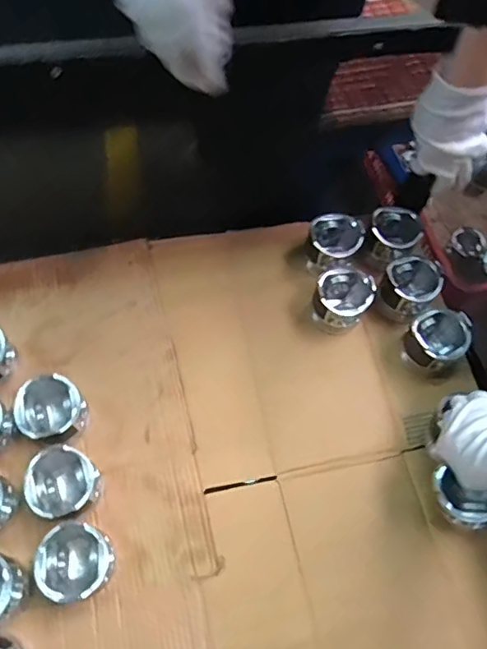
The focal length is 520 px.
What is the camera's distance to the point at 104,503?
2.276 ft

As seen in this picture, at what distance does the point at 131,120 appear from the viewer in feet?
4.240

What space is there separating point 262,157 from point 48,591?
0.962 m

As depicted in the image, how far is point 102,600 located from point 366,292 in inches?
21.86

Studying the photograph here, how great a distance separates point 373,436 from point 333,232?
0.323 m

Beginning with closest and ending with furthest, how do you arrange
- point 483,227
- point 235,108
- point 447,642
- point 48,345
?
1. point 447,642
2. point 48,345
3. point 235,108
4. point 483,227

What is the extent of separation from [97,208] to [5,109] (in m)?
0.319

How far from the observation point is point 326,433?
0.758 meters

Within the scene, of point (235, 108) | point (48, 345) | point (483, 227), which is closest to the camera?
point (48, 345)

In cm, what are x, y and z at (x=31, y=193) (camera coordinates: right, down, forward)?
(-56.8, -35.2, 139.6)

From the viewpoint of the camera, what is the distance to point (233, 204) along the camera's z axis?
1.317m

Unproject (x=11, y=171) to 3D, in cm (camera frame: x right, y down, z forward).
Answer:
(-61.1, -40.5, 137.2)

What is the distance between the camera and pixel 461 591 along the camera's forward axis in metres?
0.669

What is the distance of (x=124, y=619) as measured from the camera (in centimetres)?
64.1

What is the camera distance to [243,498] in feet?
2.309

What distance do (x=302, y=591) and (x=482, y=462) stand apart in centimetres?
28.6

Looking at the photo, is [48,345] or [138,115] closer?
[48,345]

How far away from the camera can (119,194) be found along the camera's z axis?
139.3 centimetres

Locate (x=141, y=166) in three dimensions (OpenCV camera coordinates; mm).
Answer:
(-265, -410, 1346)

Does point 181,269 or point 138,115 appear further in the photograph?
point 138,115

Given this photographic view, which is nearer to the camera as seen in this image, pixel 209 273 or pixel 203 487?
pixel 203 487

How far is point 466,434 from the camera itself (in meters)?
0.603

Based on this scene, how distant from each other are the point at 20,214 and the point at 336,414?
3.510 ft
